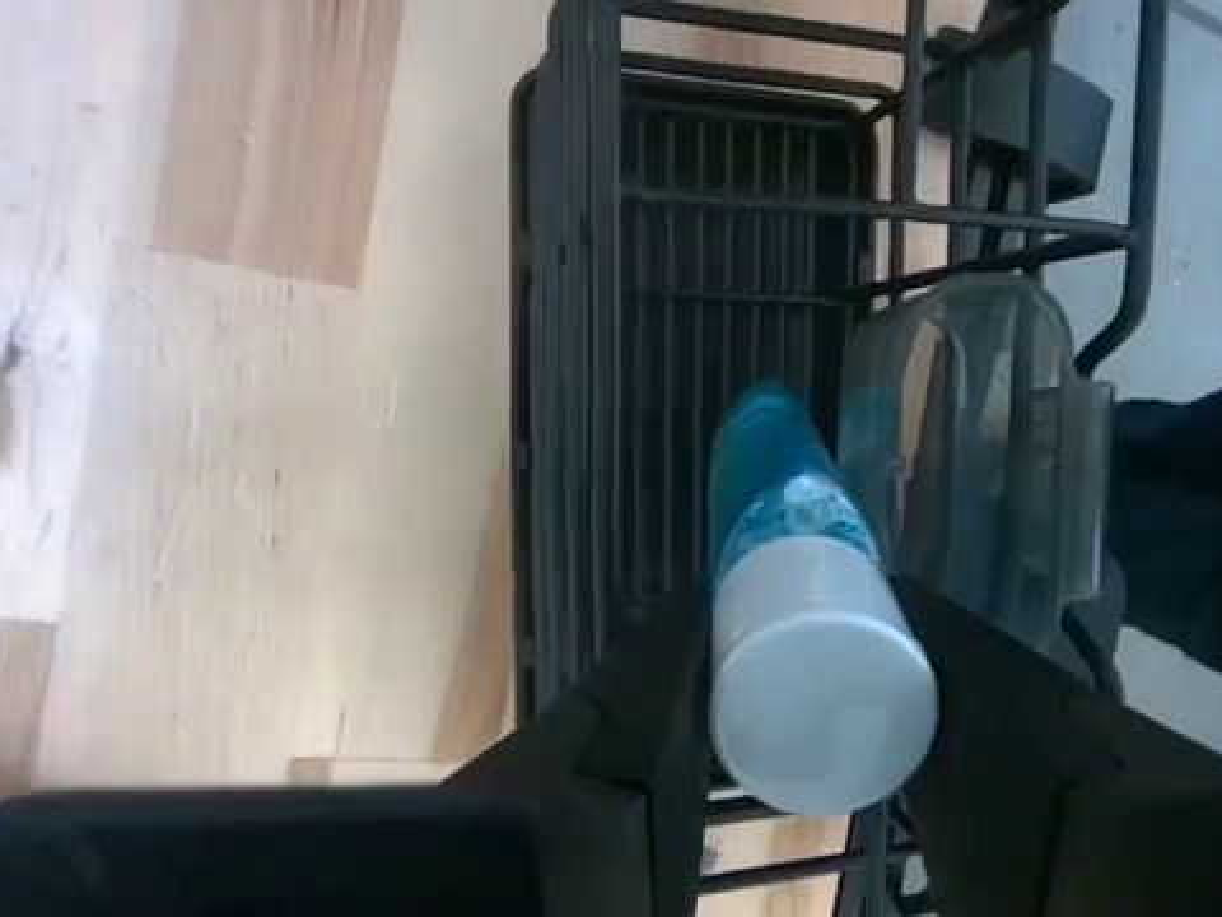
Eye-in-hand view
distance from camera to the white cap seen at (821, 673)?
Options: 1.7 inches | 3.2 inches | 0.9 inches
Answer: 3.2 inches
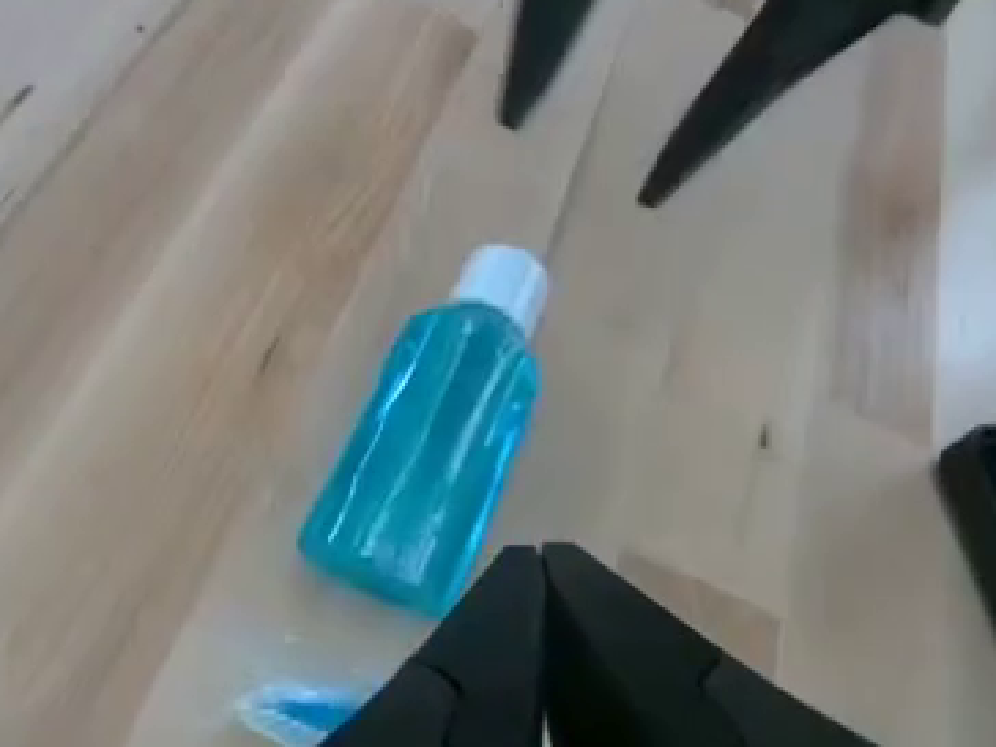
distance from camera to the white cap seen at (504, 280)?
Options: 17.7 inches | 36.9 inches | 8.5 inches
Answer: 8.5 inches
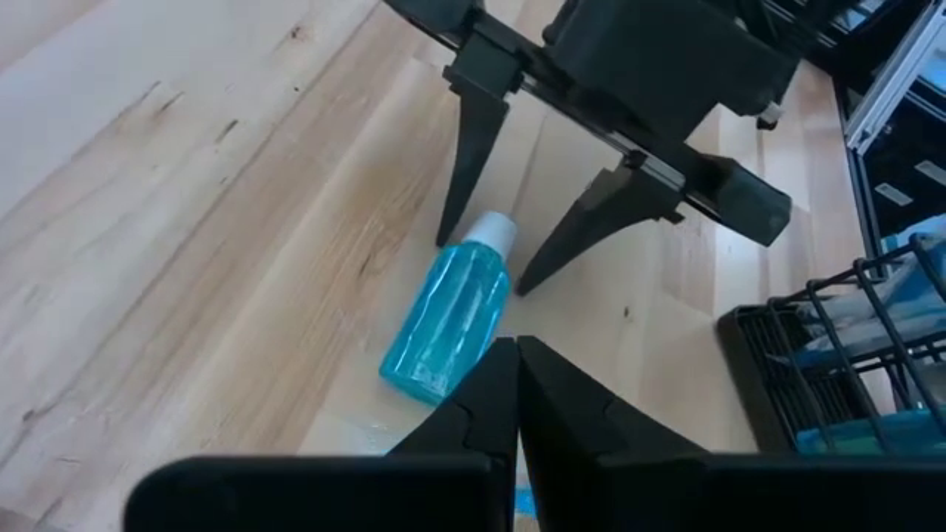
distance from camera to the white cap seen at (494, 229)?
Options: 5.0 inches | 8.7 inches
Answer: 8.7 inches
